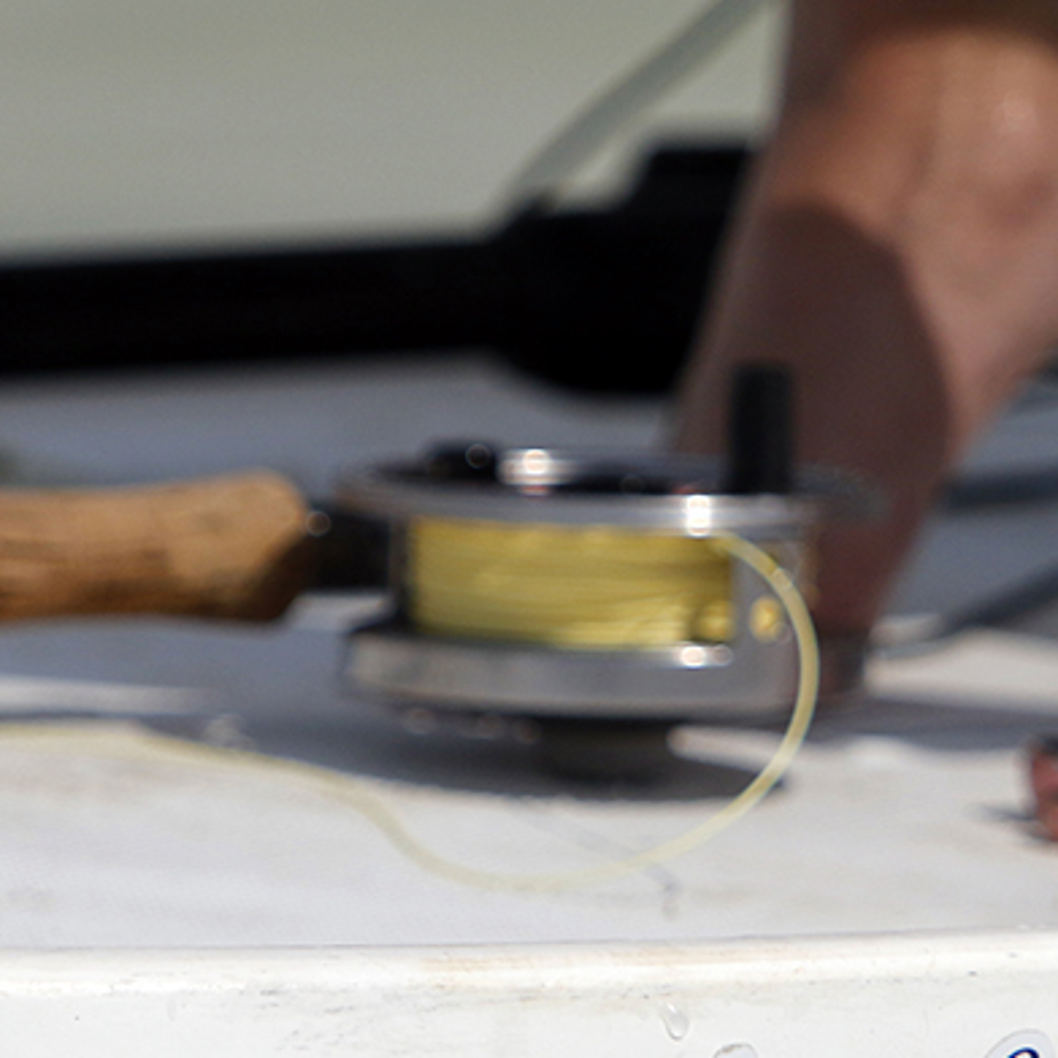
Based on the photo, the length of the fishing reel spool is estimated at 103mm.
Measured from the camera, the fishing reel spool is 1036mm away.
